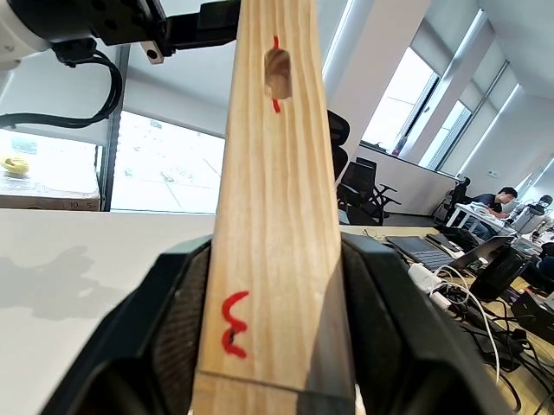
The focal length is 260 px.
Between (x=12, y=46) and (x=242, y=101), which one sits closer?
(x=242, y=101)

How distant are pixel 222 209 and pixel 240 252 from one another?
0.017 meters

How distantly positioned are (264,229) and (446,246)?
1.556m

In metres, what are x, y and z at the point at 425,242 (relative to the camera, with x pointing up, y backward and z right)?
(-0.096, -1.299, 0.734)

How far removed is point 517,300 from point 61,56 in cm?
140.1

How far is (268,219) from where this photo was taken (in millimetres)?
88

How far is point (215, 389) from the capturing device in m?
0.066

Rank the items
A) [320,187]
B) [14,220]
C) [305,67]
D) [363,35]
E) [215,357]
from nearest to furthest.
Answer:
[215,357] → [320,187] → [305,67] → [14,220] → [363,35]

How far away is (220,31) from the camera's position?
0.187 metres

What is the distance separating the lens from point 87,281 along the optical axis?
1.360ft

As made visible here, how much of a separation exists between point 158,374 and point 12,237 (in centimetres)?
55.6

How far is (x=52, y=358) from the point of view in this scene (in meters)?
0.307

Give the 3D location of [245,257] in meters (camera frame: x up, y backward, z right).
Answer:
(-0.011, -0.082, -0.010)

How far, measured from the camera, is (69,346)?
0.325 m

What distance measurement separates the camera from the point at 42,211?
1.664ft

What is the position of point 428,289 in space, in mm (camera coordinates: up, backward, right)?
(-167, -665, 382)

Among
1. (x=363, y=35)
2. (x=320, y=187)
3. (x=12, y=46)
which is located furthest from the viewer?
(x=363, y=35)

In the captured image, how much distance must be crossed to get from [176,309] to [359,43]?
178.3 centimetres

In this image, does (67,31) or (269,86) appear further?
(67,31)

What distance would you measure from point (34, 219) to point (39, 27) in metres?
0.465

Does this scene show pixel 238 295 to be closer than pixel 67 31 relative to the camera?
Yes

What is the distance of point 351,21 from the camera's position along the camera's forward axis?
4.795ft

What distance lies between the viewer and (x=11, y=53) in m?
0.152
